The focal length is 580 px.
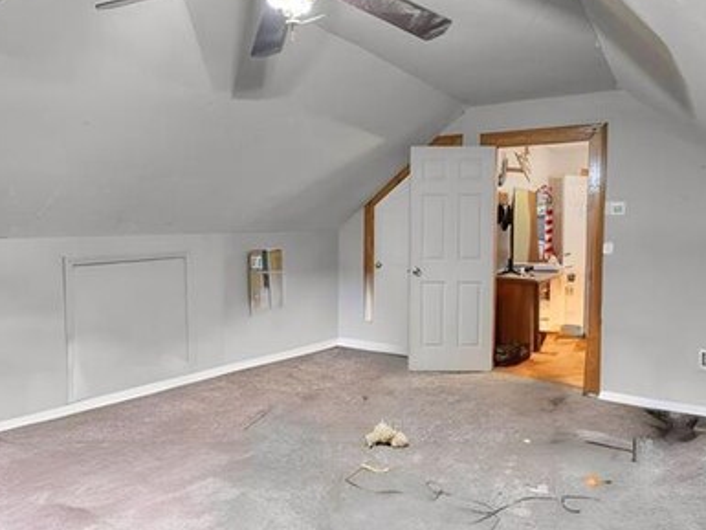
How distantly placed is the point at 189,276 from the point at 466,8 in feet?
9.41

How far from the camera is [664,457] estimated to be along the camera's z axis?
3.46 m

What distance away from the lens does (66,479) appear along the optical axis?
9.51 ft

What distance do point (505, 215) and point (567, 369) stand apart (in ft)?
5.68

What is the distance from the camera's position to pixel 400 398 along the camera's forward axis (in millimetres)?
4383

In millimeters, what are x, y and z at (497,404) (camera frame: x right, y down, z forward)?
(1014, 987, 4293)

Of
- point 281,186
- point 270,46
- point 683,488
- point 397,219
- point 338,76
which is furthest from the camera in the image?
point 397,219

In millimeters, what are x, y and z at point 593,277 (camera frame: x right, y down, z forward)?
(1830, 91, 4675)

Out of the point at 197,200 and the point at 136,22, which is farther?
the point at 197,200

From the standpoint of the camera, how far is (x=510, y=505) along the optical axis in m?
2.82

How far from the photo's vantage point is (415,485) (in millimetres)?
2992

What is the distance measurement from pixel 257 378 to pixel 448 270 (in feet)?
6.20

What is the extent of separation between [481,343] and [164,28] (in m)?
3.65

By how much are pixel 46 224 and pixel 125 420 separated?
1380mm

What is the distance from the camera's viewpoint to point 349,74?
12.6 ft

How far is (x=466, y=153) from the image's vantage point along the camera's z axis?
5.09 meters

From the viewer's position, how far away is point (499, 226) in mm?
6234

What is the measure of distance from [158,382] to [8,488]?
5.49 feet

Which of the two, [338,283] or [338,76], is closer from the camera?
[338,76]

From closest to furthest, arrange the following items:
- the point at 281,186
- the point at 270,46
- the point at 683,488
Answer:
the point at 270,46, the point at 683,488, the point at 281,186

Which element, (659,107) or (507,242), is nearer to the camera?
(659,107)

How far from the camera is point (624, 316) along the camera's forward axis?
15.0 ft

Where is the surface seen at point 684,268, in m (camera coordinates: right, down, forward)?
(2.32, 0.02, 4.34)
